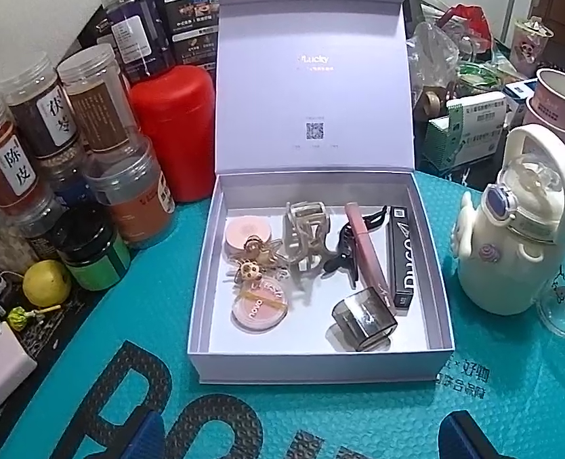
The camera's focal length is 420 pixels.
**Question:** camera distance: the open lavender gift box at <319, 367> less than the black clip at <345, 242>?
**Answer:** Yes.

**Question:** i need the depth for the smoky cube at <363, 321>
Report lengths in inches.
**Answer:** 14.0in.

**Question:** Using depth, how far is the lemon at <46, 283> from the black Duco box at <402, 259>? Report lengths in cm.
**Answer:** 38.5cm.

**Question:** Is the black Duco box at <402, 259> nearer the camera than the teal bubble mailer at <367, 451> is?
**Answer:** No.

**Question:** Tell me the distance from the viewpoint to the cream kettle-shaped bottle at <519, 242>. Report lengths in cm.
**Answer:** 31.2cm.

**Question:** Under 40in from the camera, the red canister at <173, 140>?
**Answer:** Yes.

